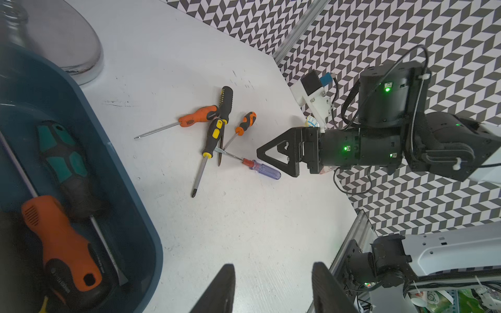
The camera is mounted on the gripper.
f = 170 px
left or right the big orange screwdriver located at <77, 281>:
Left.
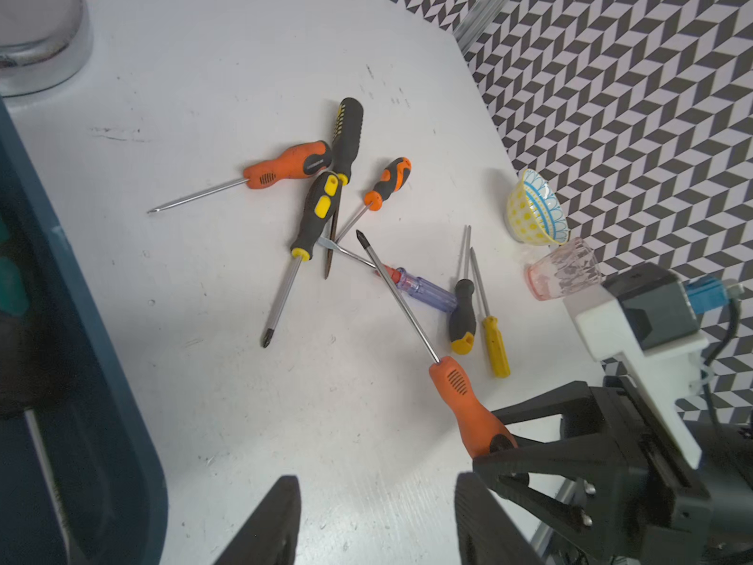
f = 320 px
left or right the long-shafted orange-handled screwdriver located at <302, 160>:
Left.
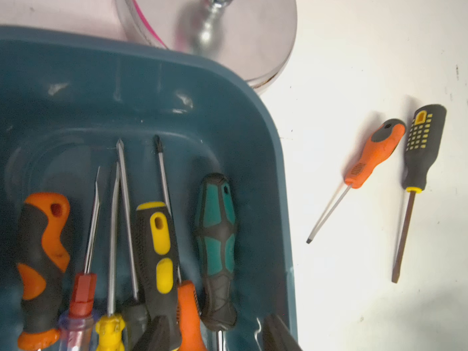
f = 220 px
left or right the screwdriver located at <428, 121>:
Right.
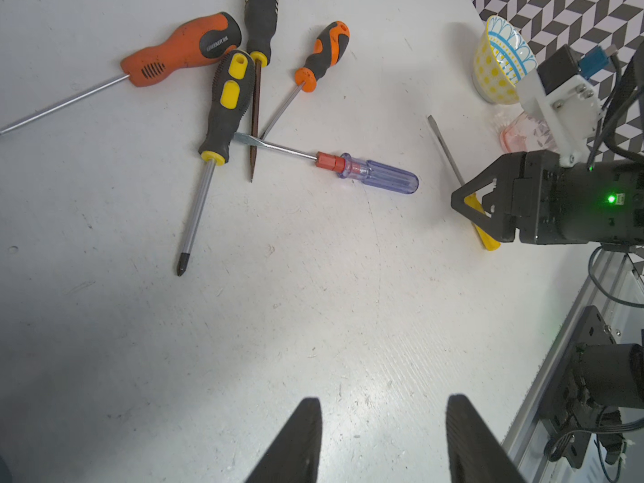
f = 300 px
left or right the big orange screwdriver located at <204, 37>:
Left.
